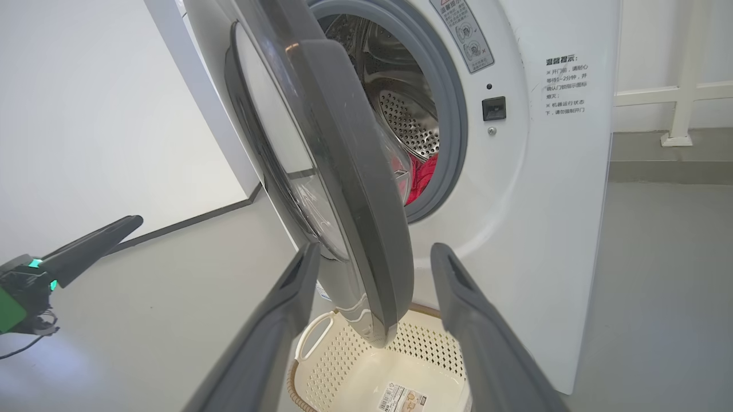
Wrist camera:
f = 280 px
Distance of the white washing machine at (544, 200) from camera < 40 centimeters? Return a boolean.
true
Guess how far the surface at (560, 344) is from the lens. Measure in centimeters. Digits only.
34.6
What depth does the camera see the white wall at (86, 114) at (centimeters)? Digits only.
133.6
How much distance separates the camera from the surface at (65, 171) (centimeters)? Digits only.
143.6
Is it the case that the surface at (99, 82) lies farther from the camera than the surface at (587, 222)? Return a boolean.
true
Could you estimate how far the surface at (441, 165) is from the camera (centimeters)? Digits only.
32.9
